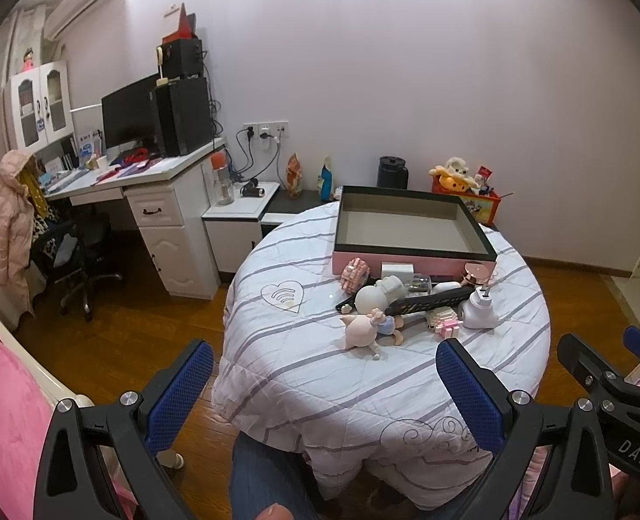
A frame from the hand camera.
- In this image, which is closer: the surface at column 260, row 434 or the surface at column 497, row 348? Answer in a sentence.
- The nearer to the camera, of the surface at column 260, row 434 and the surface at column 497, row 348, is the surface at column 497, row 348.
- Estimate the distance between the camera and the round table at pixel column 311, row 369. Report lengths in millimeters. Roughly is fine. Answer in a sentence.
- The camera sees the round table at pixel column 311, row 369 at a depth of 300mm.
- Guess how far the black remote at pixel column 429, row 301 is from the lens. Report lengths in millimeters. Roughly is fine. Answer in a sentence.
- By my estimate, the black remote at pixel column 429, row 301 is 330mm from the camera.
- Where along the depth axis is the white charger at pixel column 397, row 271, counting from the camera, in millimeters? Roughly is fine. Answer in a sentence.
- The white charger at pixel column 397, row 271 lies at roughly 391mm from the camera.
